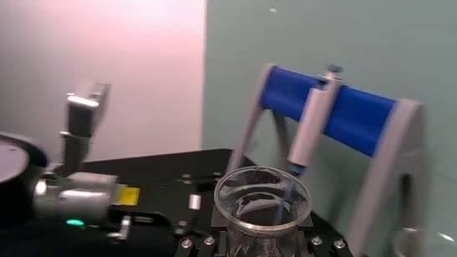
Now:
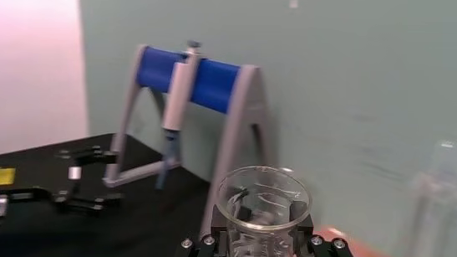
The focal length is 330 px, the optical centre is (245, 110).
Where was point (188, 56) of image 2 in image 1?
[327, 82]
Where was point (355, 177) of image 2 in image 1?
out of view
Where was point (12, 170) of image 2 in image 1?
[137, 190]
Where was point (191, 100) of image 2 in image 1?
[324, 133]
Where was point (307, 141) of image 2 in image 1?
out of view
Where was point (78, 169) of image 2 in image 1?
[198, 197]
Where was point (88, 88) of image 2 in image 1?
[206, 100]
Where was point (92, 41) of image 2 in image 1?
[214, 55]
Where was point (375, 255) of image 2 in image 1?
out of view
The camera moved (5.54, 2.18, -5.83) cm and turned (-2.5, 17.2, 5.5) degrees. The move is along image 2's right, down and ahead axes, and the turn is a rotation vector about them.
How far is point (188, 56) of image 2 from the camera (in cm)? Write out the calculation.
Match in image 1: (327, 82)
Lens distortion: small
Without the rotation = (327, 82) rotated by (2.5, -17.2, -5.5) degrees = (223, 65)
Disparity in x = 223 - 188 = 35 px
Pixels from centre = 223 - 245 = -22 px
Depth = (focal length · move right - pixels from centre · move ahead) / disparity = (330 · 5.54 - (-22) · (-5.83)) / 35 = (1828.2 - 128.26) / 35 = 1699.94 / 35 = 48.6 cm
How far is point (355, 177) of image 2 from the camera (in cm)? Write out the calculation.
Match in image 1: out of view, so can't triangulate
Depth by eye ≈ 45.2 cm
